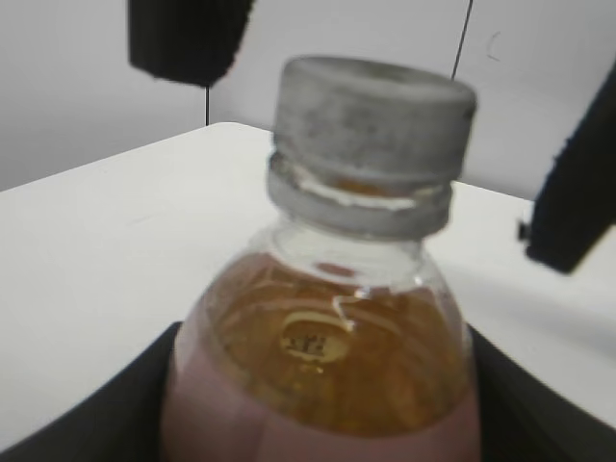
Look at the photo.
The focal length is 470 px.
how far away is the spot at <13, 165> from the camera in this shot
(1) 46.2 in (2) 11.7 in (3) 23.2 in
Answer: (3)
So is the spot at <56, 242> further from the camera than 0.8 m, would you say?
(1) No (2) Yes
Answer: (1)
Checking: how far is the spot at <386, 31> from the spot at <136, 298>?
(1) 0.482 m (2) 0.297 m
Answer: (1)
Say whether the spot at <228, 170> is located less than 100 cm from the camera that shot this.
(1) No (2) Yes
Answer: (2)
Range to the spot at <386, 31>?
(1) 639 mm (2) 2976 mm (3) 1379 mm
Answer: (1)
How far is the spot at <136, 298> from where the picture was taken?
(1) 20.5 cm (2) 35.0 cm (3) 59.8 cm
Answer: (2)
